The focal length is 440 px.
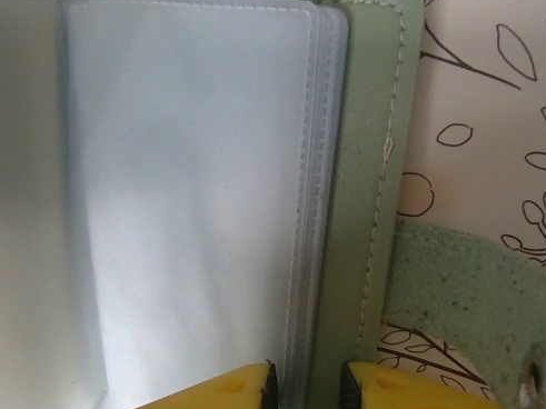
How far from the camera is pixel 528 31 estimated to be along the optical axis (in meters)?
0.073

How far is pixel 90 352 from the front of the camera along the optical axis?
110 mm

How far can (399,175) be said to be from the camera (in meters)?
0.079

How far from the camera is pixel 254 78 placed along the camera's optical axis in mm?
83

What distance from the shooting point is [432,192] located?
82mm

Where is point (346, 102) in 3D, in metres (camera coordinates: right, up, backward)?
(0.014, 0.019, -0.080)

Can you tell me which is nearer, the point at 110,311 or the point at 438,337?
the point at 438,337

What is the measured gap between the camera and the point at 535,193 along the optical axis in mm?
75

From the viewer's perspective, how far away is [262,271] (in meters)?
0.089

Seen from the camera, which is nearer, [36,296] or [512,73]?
[512,73]

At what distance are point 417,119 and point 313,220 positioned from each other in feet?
0.090

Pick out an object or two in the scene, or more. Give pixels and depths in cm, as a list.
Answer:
- snap strap (502, 305): 7.1 cm
- holder (376, 172): 8.0 cm

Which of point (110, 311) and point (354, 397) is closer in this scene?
point (354, 397)

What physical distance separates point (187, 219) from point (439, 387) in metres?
0.059

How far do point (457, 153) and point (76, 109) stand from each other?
0.081 metres

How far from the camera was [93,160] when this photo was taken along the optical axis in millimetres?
99

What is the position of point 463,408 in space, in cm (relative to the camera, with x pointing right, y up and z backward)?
(3.0, -3.3, -6.6)

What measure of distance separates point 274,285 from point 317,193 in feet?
0.069
